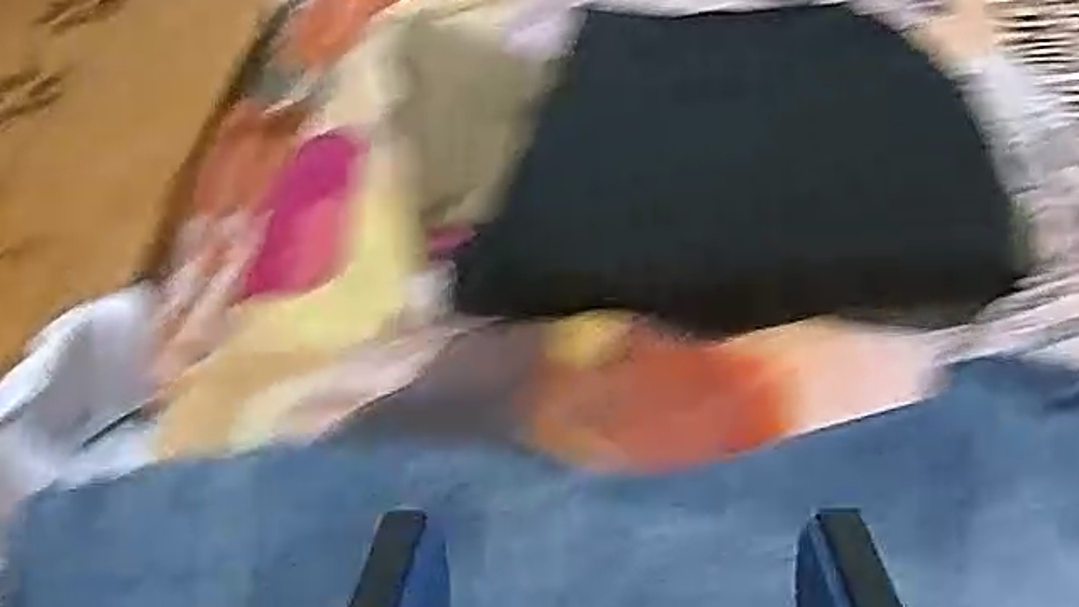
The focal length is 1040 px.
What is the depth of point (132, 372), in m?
0.472
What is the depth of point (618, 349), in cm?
43.0
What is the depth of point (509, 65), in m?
0.556
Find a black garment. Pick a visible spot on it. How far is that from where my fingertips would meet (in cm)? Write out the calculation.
Where the fingertips would meet: at (614, 550), depth ≈ 13.1 cm
Black garment: at (716, 169), depth ≈ 47.5 cm
Forward = object depth - fingertip depth = 47.5 - 13.1 = 34.4 cm
Right of the fingertips ≈ 4.6 cm
Down from the fingertips ≈ -8.6 cm
Distance = √(forward² + right² + down²) = √(34.4² + 4.6² + (-8.6)²) = 35.8 cm
